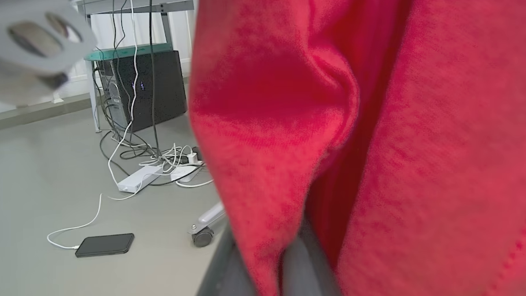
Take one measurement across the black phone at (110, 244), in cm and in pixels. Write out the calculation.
True size ≈ 17.6 cm
Opposite edges: (78, 247), (132, 243)
Size in pixels = √((132 - 78)² + (247 - 243)²) = 54 px
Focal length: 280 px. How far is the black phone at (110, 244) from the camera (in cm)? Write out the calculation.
Depth = focal length · true size / size in pixels = 280 · 17.6 / 54 = 91.3 cm
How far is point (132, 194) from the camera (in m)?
1.176
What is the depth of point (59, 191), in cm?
122.5
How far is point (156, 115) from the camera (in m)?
2.001
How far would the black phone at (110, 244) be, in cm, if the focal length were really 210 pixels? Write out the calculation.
Depth = focal length · true size / size in pixels = 210 · 17.6 / 54 = 68.4 cm
